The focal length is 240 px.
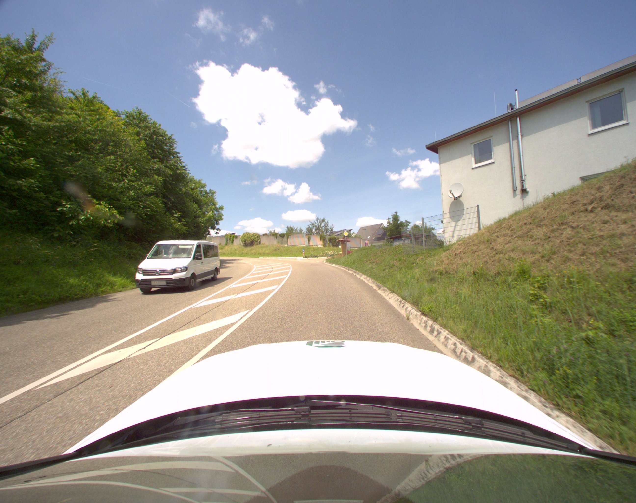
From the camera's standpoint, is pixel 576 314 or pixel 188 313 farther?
pixel 188 313

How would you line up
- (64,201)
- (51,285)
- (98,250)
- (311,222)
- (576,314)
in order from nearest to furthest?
(576,314) < (51,285) < (64,201) < (98,250) < (311,222)

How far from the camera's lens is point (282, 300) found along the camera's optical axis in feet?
25.9

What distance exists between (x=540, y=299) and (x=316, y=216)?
65.4 metres

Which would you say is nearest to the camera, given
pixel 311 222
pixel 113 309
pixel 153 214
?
pixel 113 309

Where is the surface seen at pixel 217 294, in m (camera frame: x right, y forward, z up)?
(-4.08, 9.25, -1.71)

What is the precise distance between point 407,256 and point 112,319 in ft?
38.1

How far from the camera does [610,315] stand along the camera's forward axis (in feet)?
8.58

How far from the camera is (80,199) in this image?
1173 cm

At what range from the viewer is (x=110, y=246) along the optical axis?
13.6 metres

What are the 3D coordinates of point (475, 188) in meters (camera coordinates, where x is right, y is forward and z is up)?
(7.46, 11.56, 2.95)

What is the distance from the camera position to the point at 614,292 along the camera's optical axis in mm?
2866

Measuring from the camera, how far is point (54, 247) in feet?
34.7

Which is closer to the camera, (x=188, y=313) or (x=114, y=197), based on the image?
(x=188, y=313)

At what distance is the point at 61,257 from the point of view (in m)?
10.0

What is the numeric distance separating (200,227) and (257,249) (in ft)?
129

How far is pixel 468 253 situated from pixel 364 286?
4311 millimetres

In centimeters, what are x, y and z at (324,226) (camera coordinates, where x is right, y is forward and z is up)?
(68, 6613, 658)

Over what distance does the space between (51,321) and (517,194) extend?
16467 millimetres

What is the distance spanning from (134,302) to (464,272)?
10.3 meters

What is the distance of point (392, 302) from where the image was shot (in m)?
6.91

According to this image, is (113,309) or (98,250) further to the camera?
(98,250)

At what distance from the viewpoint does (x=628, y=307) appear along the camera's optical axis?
257 cm
